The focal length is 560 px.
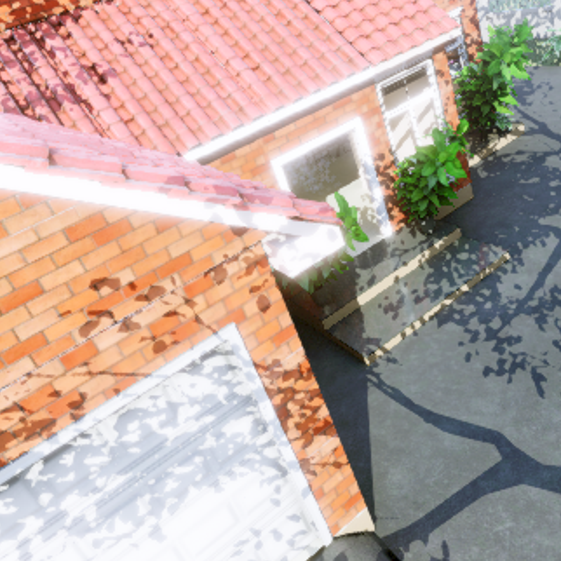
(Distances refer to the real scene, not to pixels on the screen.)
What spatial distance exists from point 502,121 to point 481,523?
973 cm

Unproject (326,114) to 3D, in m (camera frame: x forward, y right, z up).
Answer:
(8.50, 0.75, 2.64)

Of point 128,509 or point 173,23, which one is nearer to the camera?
point 128,509

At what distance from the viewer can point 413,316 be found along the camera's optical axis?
26.3 feet

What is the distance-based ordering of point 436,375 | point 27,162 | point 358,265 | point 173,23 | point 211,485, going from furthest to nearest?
point 358,265, point 173,23, point 436,375, point 211,485, point 27,162

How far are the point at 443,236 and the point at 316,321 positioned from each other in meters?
2.64

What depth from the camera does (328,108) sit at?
849 centimetres

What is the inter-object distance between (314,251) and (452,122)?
7.05 meters

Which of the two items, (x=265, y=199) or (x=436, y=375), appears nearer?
(x=265, y=199)

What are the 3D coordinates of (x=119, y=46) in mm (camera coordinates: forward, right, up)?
(8035, -2306, 3431)

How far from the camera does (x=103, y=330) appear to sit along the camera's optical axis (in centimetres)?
377

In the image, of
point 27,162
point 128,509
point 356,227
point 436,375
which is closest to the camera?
point 27,162

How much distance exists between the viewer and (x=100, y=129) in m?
7.44

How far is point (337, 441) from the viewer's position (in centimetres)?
509

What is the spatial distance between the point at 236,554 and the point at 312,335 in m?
4.10

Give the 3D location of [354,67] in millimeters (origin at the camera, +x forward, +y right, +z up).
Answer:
(8275, 1167, 3327)

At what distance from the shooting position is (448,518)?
552cm

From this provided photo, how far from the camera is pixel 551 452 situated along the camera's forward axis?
18.6 ft

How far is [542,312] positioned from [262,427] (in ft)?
15.0

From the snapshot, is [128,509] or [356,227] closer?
[128,509]

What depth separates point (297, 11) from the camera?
8773 mm

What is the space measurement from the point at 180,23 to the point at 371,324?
5.40 meters

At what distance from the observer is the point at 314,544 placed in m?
5.43
